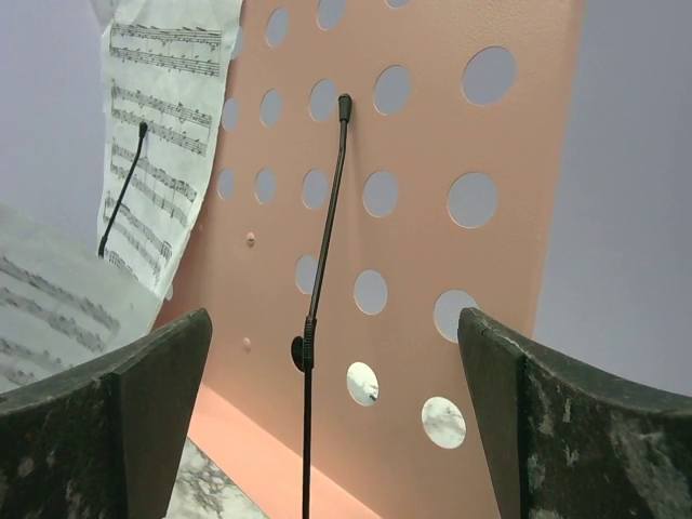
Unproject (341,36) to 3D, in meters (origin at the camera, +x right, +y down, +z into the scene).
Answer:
(-0.004, -0.104, 0.193)

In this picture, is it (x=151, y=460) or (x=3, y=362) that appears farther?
(x=3, y=362)

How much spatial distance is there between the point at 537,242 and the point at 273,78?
0.167 meters

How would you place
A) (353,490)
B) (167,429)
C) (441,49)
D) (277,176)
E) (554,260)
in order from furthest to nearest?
(277,176) → (353,490) → (441,49) → (554,260) → (167,429)

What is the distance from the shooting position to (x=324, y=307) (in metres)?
0.206

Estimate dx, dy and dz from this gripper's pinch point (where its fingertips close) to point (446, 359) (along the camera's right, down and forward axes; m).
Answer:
(0.042, 0.017, 0.011)

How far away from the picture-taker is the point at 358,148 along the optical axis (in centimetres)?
18.7

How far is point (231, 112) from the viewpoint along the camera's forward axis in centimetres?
25.8

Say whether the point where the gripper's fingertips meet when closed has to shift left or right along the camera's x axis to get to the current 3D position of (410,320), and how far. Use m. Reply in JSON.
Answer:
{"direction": "right", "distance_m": 0.030}

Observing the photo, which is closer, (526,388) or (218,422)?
(526,388)

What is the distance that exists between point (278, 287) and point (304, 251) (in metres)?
0.030

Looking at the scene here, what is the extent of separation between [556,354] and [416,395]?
0.081 m

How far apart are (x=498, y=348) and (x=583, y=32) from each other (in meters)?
0.098

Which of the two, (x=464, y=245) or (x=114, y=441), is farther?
(x=464, y=245)

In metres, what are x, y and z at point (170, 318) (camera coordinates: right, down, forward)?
(-0.142, 0.044, 0.336)

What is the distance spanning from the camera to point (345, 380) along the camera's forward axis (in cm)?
19.9

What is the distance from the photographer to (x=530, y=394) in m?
0.090

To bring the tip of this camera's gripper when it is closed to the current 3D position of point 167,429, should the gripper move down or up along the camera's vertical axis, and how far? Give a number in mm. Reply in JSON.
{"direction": "down", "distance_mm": 26}

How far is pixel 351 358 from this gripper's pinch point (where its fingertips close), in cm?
5.2

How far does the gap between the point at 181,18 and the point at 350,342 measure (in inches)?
10.18

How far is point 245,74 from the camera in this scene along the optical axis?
0.247 meters

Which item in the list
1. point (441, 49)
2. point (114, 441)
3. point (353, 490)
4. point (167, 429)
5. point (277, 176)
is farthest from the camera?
point (277, 176)

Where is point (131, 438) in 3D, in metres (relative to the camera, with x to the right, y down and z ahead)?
(-0.050, 0.040, 0.096)

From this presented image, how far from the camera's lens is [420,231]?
166 millimetres

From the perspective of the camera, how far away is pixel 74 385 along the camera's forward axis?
83 millimetres

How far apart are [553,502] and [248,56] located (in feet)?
0.829

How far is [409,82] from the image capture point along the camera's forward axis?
16.7cm
